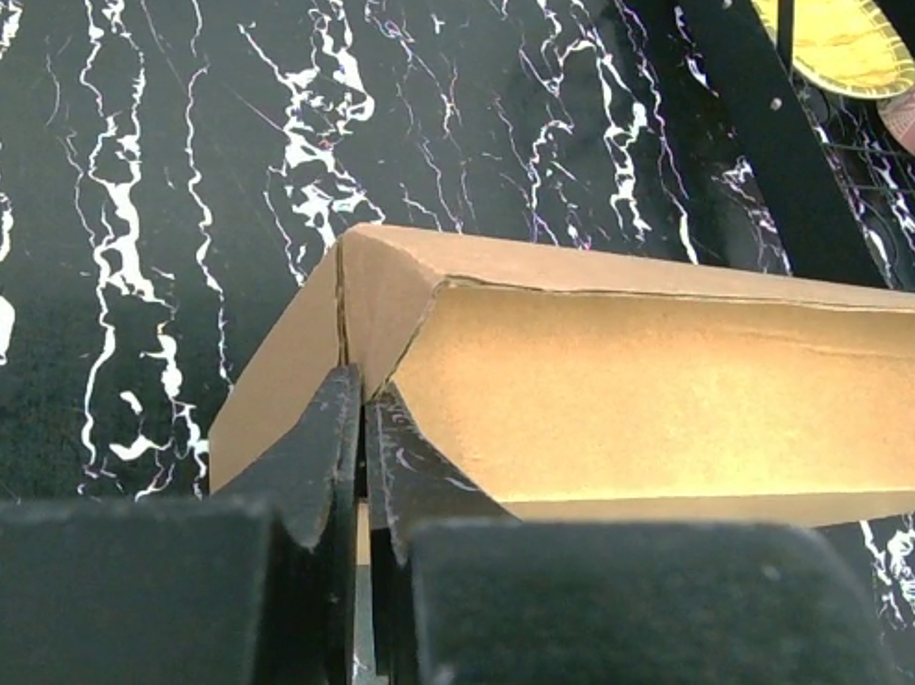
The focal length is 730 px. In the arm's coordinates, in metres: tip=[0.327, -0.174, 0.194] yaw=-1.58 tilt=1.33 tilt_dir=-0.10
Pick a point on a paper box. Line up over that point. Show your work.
Paper box: at (593, 386)
Going straight down, the gripper lands at: (367, 394)
Error right in the image ~ 0.060 m
Error up in the image ~ 0.011 m
Image right, in the arm's axes = (cos(yaw), sin(yaw)) = (cos(-1.58), sin(-1.58)) = (-0.009, -1.000)
Image up, in the arm's axes = (-sin(yaw), cos(yaw)) = (1.000, -0.009)
Move = error right * image right + error up * image up = 0.060 * (-0.009, -1.000) + 0.011 * (1.000, -0.009) = (0.010, -0.060) m
Target = tip + move = (0.327, -0.174) + (0.010, -0.060) = (0.337, -0.234) m
Length of the move = sqrt(0.010**2 + (-0.060)**2) = 0.061 m
Lined up before moving (within 0.02 m)? 0.061 >= 0.02, so no
